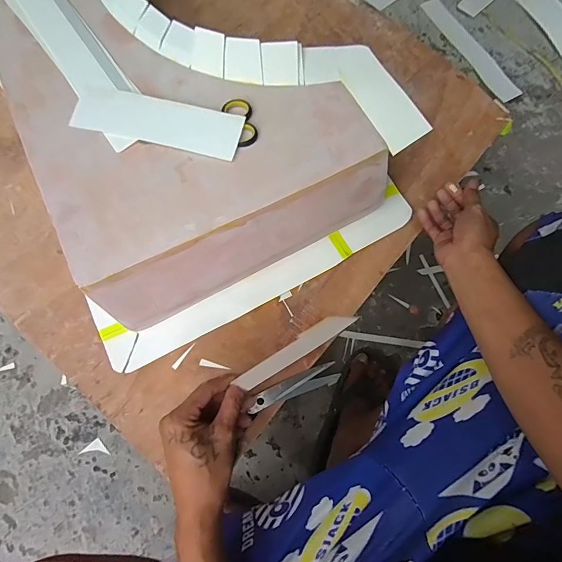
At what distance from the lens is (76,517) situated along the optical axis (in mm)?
658

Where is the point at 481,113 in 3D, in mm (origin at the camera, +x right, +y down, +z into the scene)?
(336, -280, 604)

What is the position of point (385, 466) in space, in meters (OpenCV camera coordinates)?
(0.106, 0.189, 0.368)

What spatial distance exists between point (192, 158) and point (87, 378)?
12.83 inches

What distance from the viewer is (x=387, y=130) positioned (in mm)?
439

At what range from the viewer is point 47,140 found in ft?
1.442

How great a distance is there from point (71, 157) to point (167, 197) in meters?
0.130

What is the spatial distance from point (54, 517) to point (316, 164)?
0.762 metres

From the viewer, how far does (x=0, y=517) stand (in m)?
0.656

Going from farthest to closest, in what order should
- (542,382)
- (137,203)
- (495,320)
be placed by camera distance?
1. (137,203)
2. (495,320)
3. (542,382)

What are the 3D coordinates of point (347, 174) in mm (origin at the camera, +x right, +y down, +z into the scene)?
(81, -129, 440)

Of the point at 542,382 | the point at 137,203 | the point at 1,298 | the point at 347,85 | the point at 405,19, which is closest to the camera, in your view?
the point at 542,382

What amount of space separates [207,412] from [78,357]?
0.785ft

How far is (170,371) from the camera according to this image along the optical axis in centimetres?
49.5

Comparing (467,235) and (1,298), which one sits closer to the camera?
(467,235)

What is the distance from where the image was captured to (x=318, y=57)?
459mm

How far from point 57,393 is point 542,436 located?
2.596ft

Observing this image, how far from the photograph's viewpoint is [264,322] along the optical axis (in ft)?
1.692

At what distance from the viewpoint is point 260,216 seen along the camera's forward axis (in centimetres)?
42.3

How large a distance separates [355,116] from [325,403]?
520 mm

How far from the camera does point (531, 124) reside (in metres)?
0.899

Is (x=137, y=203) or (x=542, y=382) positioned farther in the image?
(x=137, y=203)

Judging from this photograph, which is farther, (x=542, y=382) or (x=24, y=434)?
(x=24, y=434)
